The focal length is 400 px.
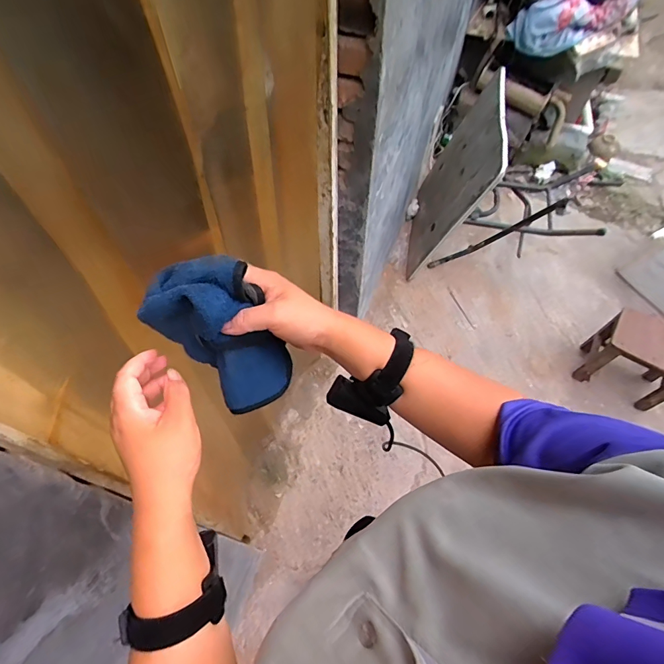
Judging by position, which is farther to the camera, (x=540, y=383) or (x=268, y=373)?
(x=540, y=383)

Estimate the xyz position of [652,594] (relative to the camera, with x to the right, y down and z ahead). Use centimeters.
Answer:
(14.0, 11.5, 17.5)

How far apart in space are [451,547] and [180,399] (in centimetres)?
23.8

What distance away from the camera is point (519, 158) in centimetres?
218.2

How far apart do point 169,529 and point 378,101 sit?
872 mm

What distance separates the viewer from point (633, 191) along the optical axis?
6.116ft

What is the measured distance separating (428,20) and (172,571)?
131.0 centimetres

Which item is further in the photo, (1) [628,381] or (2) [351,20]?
(1) [628,381]

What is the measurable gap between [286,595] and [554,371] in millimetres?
1188

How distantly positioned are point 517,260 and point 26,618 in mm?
1775

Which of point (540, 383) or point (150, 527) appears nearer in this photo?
point (150, 527)

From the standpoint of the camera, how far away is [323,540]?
3.986 ft

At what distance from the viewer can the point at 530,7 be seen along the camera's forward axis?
184.7cm

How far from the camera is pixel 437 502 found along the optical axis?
11.38 inches

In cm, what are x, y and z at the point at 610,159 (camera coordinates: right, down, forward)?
(141.4, -87.6, 203.6)

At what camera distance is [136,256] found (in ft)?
1.485

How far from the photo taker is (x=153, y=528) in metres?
0.305

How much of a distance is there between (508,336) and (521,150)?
117.4 cm

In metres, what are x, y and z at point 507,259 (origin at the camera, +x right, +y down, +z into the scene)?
(0.769, -0.317, 1.755)

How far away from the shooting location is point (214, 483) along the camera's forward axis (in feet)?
2.857

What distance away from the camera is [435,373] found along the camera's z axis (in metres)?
0.383

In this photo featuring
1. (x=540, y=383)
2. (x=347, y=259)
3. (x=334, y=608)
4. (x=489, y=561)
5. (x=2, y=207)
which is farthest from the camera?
(x=540, y=383)

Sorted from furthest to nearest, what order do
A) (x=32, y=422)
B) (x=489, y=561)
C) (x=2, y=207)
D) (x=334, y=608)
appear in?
(x=32, y=422), (x=2, y=207), (x=334, y=608), (x=489, y=561)
